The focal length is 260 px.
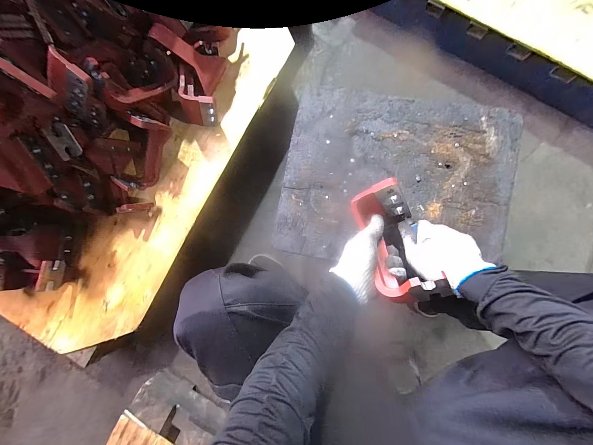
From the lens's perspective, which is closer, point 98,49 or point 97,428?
point 98,49

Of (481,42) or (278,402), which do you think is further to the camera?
(481,42)

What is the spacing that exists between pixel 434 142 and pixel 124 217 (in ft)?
2.453

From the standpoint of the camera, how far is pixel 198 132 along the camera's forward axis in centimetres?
66.4

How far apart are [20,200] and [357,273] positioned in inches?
28.65

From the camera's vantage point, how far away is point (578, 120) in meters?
0.718

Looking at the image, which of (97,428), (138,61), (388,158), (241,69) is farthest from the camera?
(97,428)

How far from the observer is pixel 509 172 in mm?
479

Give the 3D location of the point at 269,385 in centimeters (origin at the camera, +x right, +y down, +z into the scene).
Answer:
(-2.8, 17.0, 26.8)

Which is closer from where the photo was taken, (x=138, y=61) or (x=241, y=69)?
(x=138, y=61)

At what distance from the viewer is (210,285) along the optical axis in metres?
0.302

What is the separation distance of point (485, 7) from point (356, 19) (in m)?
0.349

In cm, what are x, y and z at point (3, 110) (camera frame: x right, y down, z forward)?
(-51.8, -19.8, 45.5)

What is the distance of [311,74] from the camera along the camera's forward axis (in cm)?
82.4

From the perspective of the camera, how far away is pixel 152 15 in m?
0.570

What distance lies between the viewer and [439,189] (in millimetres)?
488

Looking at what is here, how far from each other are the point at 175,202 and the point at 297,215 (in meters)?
0.341

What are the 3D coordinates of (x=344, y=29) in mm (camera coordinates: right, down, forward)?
(154, -624, 831)

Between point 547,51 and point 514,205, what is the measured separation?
38.8cm

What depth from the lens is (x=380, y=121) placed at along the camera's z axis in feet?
1.672

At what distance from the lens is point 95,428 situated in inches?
31.84

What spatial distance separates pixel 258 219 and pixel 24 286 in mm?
622

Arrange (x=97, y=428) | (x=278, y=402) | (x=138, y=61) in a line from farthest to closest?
(x=97, y=428), (x=138, y=61), (x=278, y=402)
